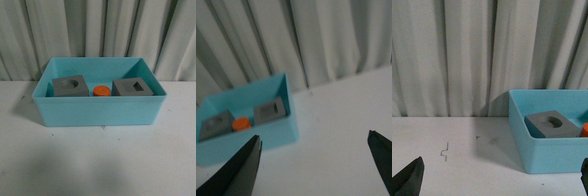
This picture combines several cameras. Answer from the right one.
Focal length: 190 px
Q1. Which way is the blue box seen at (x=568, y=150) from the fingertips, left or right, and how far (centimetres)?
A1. Right 16.4 cm.

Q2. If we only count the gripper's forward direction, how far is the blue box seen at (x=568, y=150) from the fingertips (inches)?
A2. Roughly 8.6 in.

